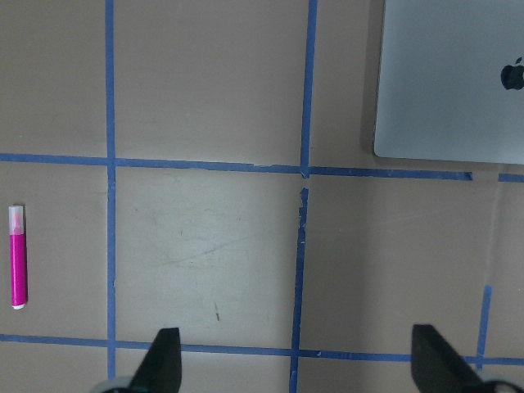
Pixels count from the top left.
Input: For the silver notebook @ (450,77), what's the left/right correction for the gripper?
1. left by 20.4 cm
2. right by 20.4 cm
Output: 2.
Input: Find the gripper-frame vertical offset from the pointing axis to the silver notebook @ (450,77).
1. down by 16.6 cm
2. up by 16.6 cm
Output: 2.
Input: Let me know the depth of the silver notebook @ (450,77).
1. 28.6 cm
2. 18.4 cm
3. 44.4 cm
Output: 3.
